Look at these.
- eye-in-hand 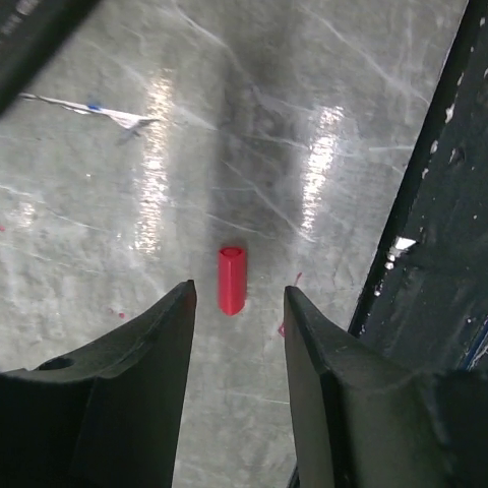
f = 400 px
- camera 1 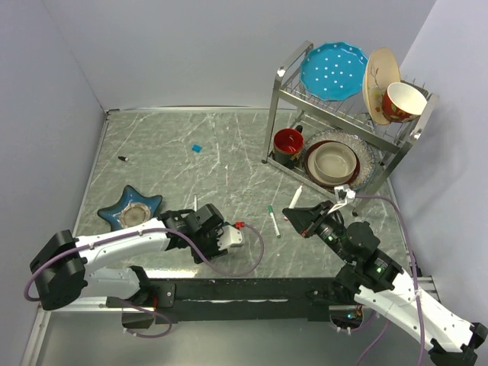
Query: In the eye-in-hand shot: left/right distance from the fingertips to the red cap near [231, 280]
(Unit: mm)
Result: 6 millimeters left
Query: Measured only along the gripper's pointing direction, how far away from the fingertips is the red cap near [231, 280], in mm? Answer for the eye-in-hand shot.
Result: About 22 millimeters
